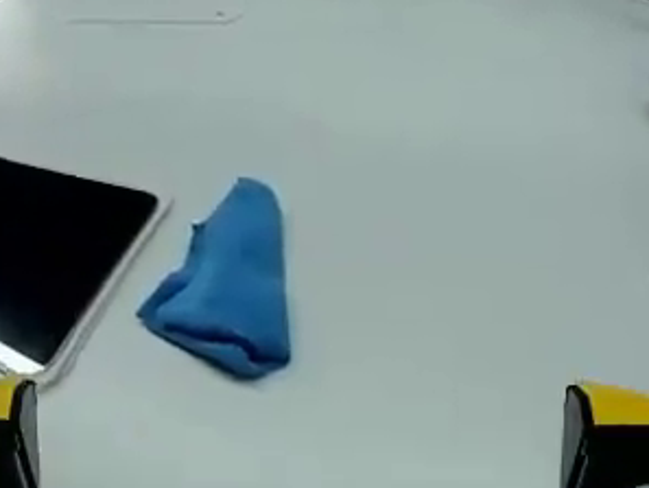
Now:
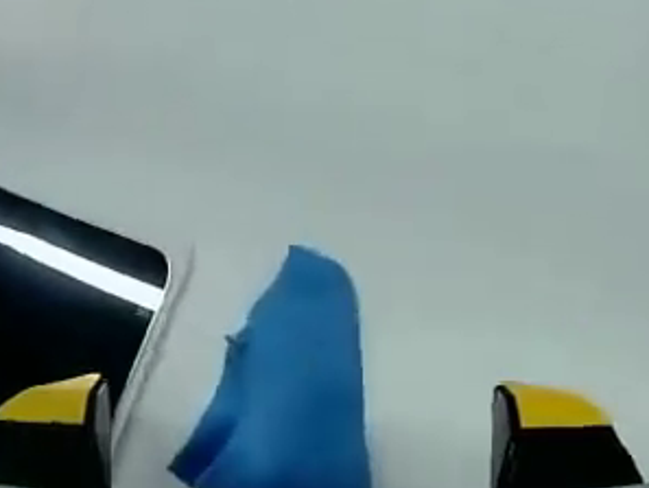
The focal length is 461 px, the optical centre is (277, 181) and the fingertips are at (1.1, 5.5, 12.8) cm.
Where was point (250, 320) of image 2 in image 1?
[207, 217]
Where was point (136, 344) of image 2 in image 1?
[126, 246]
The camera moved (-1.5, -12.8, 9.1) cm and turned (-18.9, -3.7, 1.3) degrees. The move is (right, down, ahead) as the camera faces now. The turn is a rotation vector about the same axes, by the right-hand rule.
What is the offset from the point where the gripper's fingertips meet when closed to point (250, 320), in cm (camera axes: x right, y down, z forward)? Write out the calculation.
In image 1: (207, 217)
Lens distortion: small
With the camera's turn undone = (207, 217) rotated by (18.9, 3.7, -1.3) degrees = (235, 64)
Disparity in y = 64 - 320 = -256 px
Pixels from centre = 64 - 181 = -117 px
Depth = (focal length × move down - pixels from centre × move ahead) / disparity = (461 × (-12.8) - (-117) × 9.1) / (-256) = (-5900.8 - (-1064.7)) / (-256) = -4836.1 / (-256) = 18.9 cm
Right of the camera ≈ -1.2 cm
Down from the camera ≈ 5.9 cm
Offset = (right, down, depth) - fingertips = (-1.2, 5.9, 18.9) - (1.1, 5.5, 12.8) = (-2.3, 0.4, 6.1) cm
Between the fingers? no
